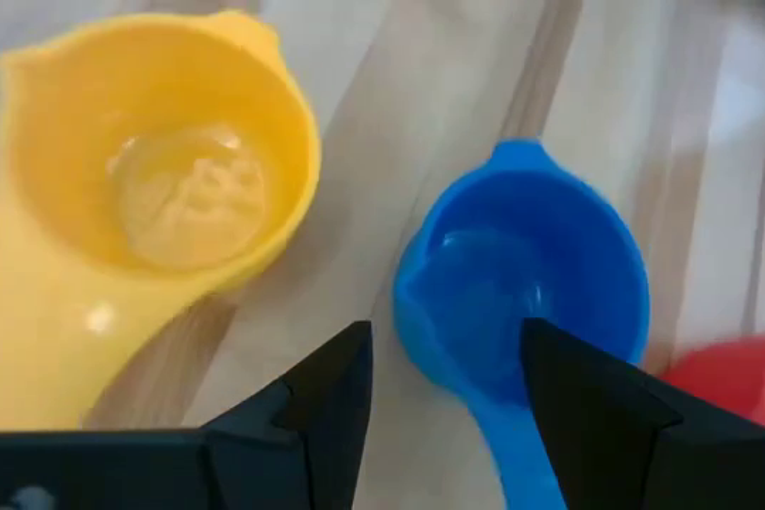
- Suppose the blue cup near (527, 299) is to be moved into the yellow cup near (160, 200)'s column of the photo. Is the needed shift toward the right?
(A) yes
(B) no
- (B) no
- Tap the blue cup near (527, 299) on its side nearest the yellow cup near (160, 200). Does it scoot right or left as the camera sees it?
(A) right
(B) left
- (A) right
